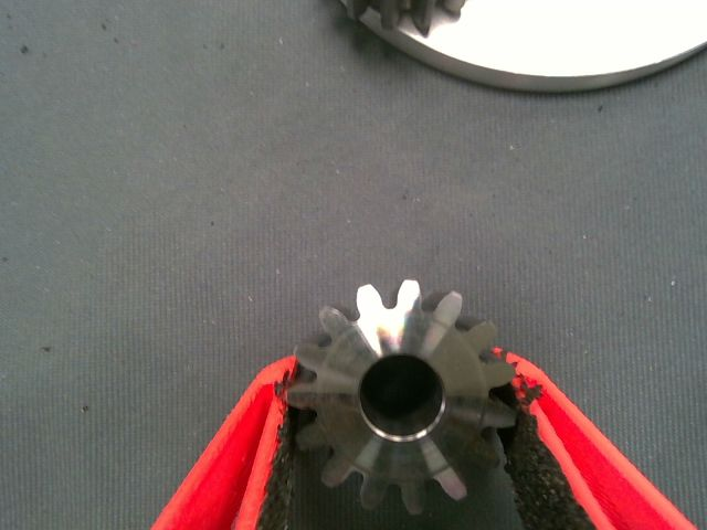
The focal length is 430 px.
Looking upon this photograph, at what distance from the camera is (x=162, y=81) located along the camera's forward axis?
0.105m

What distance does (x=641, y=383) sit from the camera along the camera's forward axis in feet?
0.321

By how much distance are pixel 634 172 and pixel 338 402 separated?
88mm

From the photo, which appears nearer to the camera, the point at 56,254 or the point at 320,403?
the point at 320,403

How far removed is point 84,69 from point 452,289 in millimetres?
106

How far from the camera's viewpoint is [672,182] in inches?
4.00

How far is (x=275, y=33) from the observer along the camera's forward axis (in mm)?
105

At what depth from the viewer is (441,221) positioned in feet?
0.333

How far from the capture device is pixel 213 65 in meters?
0.105

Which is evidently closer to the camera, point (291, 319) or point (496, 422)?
point (496, 422)

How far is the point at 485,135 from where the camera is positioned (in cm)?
10.3

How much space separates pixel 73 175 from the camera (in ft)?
0.339

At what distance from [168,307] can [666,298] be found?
0.387 feet

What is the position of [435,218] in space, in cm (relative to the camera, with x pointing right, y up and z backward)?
(1.8, 1.0, -10.2)

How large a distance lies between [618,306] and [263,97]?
0.325 feet

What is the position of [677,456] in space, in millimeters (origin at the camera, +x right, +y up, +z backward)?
(73, -46, -97)

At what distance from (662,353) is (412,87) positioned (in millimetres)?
87

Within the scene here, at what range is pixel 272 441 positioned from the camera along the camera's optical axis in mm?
75

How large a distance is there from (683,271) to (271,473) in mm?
101

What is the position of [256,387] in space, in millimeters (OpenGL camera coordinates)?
(-21, -26, -88)
